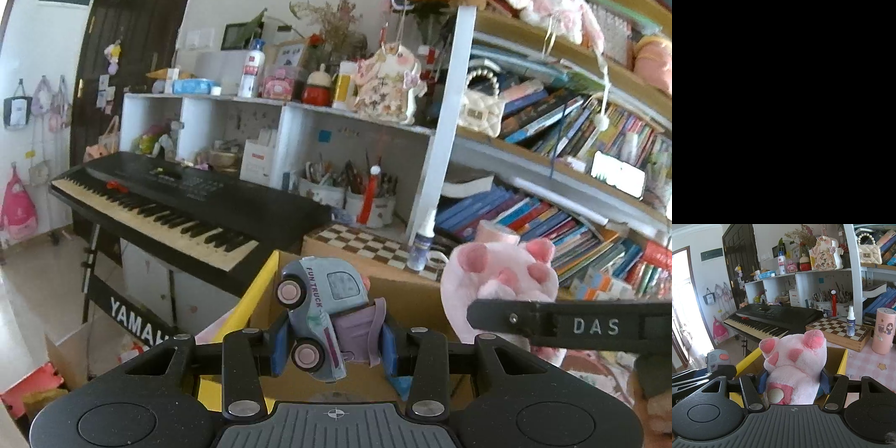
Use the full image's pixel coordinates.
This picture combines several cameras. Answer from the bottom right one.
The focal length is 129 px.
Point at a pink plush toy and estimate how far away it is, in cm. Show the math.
Pixel: (796, 362)
Endpoints: (767, 371), (824, 365)
Span in pixels = √((824 - 767)² + (371 - 365)²) = 57 px
Physical span ≈ 5.5 cm
Depth = focal length · physical span / span in pixels = 129 · 5.5 / 57 = 12.4 cm
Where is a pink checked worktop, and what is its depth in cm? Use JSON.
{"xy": [876, 362], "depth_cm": 37.8}
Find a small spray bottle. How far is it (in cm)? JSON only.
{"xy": [851, 320], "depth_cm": 44.1}
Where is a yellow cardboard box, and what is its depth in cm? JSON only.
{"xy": [843, 362], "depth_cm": 26.0}
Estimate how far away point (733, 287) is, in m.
2.126
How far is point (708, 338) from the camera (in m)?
2.272
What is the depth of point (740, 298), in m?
2.083
